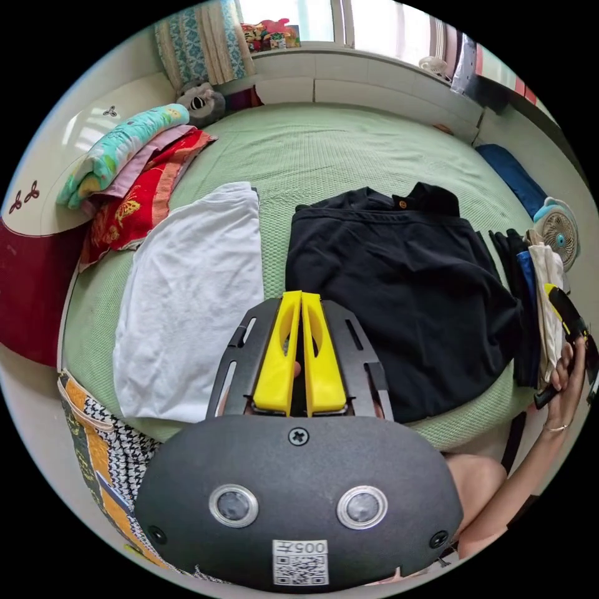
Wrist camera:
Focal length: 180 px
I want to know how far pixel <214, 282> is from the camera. 238 millimetres.
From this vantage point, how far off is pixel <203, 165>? 455 millimetres or so.
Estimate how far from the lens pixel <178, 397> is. The depth is 207 millimetres.
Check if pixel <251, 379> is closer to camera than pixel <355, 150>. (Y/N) Y
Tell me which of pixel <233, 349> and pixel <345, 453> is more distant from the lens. Pixel <233, 349> is farther.
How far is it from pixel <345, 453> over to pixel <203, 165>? That's roughly 777 millimetres.
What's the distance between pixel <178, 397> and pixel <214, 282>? It's about 191 millimetres.
